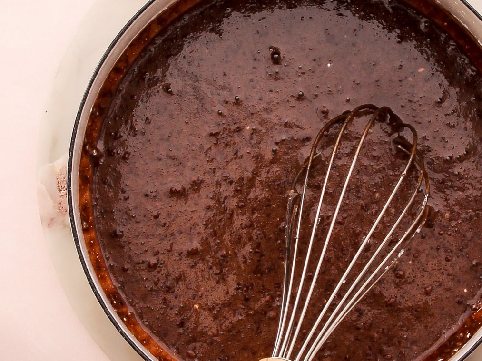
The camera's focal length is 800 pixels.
What's the 3D distance the chocolate pudding mixture near (244, 162) to the metal whisk wire near (372, 263)?
Approx. 78 mm
How far back from the lens is the chocolate pudding mixture near (244, 162)?
Approx. 377 mm
how far away is the spot at pixel (123, 170) from the camera in this shot
Approx. 385 mm
Estimate the camera's range to the metal whisk wire near (372, 263).
Approx. 385 mm
What's the range from the camera to the spot at pixel (350, 18)?
Approx. 380 mm
Are the camera and the spot at pixel (400, 43) separated by more than 500 mm?
No
